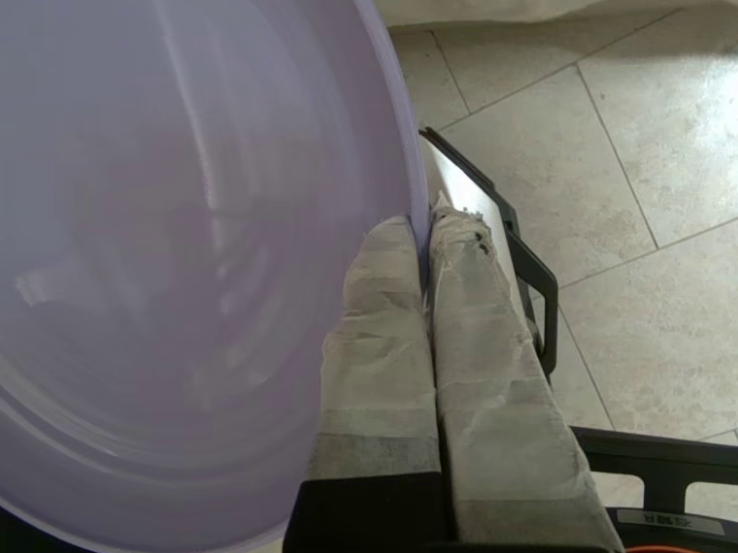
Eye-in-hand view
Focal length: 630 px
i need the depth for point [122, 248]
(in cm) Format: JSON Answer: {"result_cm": 19}
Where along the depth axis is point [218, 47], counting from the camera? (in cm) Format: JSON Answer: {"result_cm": 16}
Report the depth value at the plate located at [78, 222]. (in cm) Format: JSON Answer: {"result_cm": 19}
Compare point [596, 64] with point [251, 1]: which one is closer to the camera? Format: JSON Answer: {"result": "point [251, 1]"}
